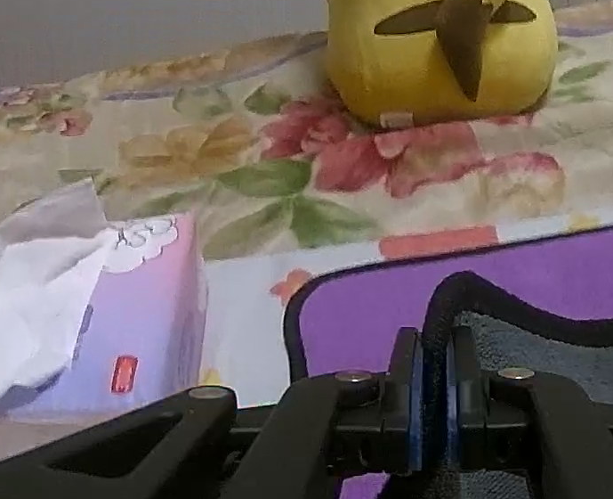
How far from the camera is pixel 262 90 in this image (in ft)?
2.379

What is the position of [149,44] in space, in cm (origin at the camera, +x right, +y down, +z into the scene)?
(-39.6, -48.5, 153.7)

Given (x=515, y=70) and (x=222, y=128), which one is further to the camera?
(x=222, y=128)

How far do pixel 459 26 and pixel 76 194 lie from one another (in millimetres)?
353

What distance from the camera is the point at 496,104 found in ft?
1.900

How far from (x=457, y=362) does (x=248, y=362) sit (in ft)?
0.764

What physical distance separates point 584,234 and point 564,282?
0.053 m

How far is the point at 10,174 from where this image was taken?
0.607 meters

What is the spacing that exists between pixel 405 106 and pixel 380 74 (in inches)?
1.48

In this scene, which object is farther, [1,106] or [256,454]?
[1,106]

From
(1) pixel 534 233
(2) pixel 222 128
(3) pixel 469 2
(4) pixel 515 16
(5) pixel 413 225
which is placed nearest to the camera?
(1) pixel 534 233

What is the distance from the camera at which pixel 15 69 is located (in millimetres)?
1545

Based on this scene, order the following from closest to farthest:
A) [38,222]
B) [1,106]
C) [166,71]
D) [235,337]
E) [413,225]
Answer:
1. [38,222]
2. [235,337]
3. [413,225]
4. [1,106]
5. [166,71]

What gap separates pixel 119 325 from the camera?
11.09 inches

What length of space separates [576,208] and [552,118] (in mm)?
155

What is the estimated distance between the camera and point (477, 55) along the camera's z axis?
542 mm

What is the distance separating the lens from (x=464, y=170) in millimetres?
528

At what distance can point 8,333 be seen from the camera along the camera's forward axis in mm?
268

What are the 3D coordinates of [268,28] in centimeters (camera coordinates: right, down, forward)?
(-10.3, -51.9, 152.5)

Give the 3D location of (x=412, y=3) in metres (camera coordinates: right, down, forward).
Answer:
(0.088, -0.215, 0.548)

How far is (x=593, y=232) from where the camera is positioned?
0.387 metres

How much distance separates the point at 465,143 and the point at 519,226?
0.164 m

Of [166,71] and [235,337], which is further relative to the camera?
[166,71]
